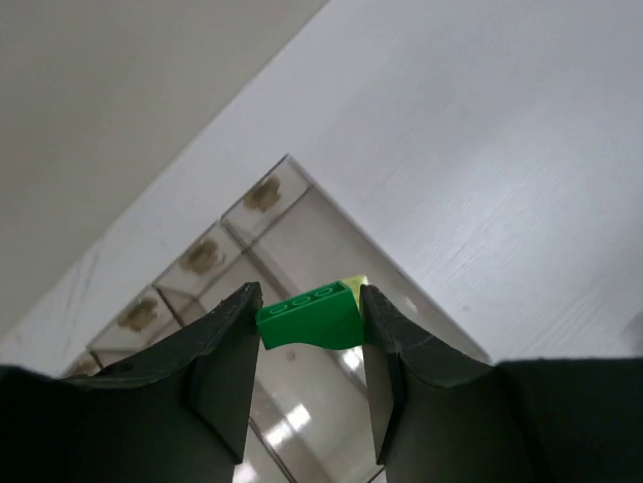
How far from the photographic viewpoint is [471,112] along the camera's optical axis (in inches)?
14.70

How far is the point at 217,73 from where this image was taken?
1.350ft

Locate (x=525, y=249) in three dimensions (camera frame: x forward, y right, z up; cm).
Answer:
(33.0, 16.9, -0.7)

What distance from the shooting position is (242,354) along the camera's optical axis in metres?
0.122

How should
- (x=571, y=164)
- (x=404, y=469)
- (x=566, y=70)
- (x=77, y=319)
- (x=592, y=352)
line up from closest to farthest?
(x=404, y=469) → (x=592, y=352) → (x=571, y=164) → (x=566, y=70) → (x=77, y=319)

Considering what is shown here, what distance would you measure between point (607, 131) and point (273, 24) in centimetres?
33.1

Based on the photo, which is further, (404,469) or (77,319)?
(77,319)

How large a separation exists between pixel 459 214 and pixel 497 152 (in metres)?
0.066

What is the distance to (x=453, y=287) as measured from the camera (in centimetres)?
33.7

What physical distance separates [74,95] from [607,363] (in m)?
0.391

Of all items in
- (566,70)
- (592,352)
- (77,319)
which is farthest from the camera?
(77,319)

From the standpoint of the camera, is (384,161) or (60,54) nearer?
(60,54)

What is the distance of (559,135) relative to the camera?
1.140ft

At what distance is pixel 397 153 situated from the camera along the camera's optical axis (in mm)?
382

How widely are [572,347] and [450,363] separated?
0.289m

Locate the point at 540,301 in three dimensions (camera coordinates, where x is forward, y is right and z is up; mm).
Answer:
(317, 175, -48)

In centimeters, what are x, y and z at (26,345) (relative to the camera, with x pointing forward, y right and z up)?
(43.7, -32.3, -11.4)

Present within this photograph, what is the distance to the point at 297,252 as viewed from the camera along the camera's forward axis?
38.2 centimetres

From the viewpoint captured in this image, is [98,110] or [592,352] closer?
[592,352]

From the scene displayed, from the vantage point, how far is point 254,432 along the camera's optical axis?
0.345 m

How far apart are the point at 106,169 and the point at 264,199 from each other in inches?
6.62

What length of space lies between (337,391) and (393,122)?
0.837 feet

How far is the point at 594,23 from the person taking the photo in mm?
366
